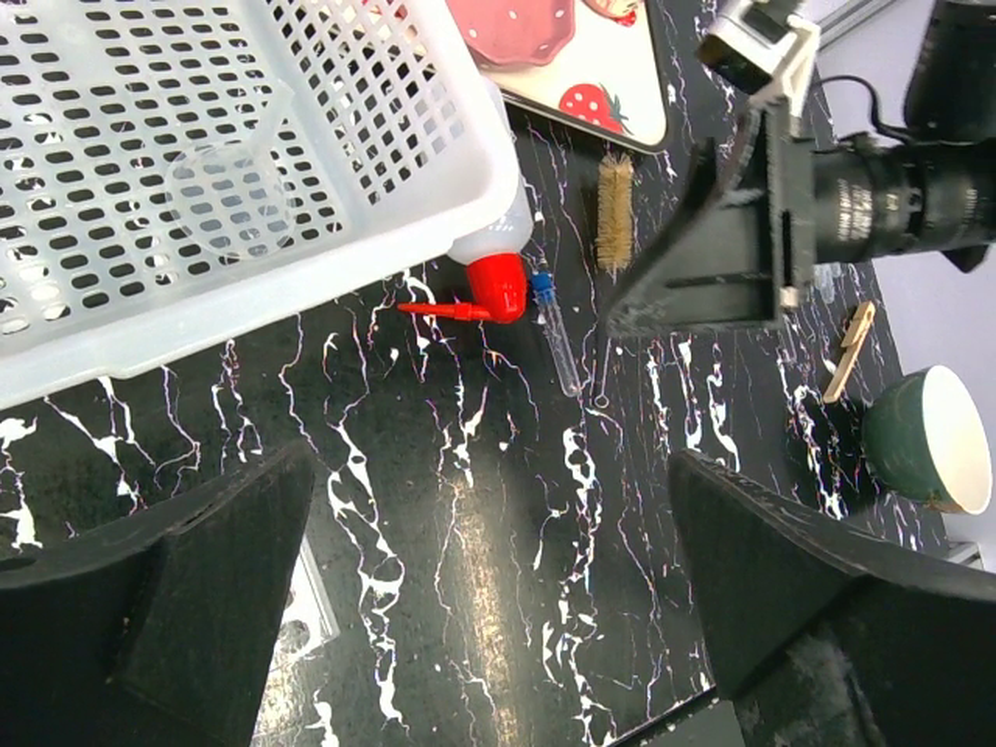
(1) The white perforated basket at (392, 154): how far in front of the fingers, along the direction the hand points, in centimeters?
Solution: Approx. 22.4 centimetres.
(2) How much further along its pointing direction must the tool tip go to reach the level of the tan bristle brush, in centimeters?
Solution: 29.7 centimetres more.
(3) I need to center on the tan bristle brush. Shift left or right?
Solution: I'm going with right.
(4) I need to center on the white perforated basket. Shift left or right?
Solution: I'm going with left.
